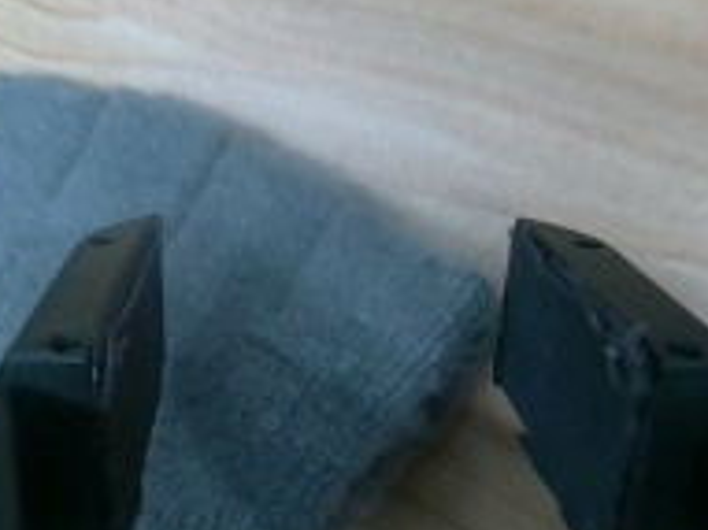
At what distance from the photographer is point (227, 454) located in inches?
3.87

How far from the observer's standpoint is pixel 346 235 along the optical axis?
0.109 metres

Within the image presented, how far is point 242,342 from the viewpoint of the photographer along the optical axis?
10.5cm

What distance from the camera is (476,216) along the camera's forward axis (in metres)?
0.133

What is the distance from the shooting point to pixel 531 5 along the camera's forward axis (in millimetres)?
143

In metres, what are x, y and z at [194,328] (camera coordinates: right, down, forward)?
(-0.022, 0.009, 0.108)

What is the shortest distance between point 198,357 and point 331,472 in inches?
0.93

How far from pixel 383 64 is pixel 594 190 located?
4.2cm

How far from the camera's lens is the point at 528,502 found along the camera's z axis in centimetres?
11.9

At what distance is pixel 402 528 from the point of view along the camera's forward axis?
11.9 cm

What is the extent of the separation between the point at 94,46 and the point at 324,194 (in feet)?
0.225

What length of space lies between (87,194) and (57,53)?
45 millimetres

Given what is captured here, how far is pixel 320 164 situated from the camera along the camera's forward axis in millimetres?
139

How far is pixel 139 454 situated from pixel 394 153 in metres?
0.073

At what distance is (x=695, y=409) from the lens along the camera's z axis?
2.88 inches

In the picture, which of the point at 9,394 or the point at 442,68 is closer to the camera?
the point at 9,394

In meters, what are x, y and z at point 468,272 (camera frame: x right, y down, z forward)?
(0.014, 0.001, 0.103)

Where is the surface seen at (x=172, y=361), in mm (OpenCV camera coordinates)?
(-25, 13, 107)

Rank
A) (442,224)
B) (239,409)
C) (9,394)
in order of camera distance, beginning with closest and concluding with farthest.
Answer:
(9,394)
(239,409)
(442,224)

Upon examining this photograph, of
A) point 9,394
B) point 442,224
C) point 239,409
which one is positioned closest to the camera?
point 9,394

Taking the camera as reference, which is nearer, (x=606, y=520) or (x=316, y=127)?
(x=606, y=520)

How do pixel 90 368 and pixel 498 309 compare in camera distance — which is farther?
pixel 498 309
